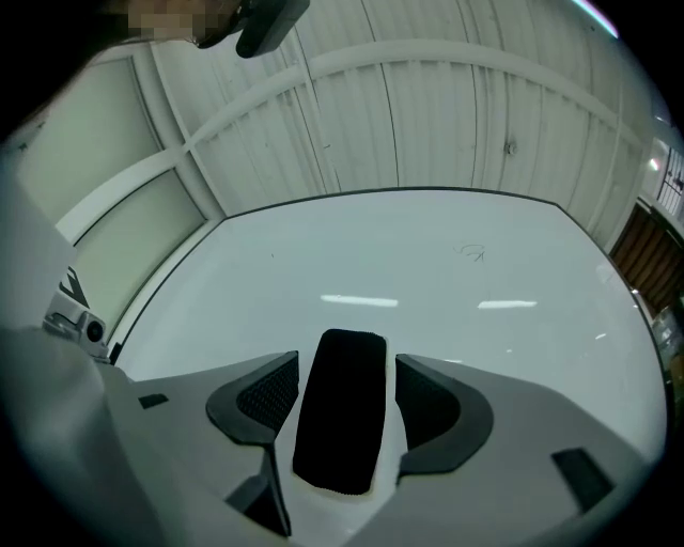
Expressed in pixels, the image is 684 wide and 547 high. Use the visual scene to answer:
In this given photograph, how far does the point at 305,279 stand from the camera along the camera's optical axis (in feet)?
0.726

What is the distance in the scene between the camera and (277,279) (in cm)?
23.4

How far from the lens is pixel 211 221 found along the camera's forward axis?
6.133 ft

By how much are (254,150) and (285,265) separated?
1.759 m

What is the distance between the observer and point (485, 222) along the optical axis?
0.233 metres

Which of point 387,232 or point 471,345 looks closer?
point 471,345

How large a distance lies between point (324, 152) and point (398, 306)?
5.012ft

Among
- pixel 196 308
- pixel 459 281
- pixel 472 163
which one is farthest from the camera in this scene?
pixel 472 163

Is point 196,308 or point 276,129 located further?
point 276,129

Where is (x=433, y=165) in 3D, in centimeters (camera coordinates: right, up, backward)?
(76.4, 91.6, -113.1)

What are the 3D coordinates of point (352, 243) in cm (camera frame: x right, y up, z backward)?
(1.3, 4.7, -25.9)

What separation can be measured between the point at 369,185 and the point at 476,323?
58.80 inches

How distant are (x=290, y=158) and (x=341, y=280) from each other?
1.620m

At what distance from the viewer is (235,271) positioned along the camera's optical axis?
278 millimetres

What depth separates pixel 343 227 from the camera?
0.300 metres

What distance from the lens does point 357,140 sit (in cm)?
111.2

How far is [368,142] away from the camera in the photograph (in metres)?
1.111
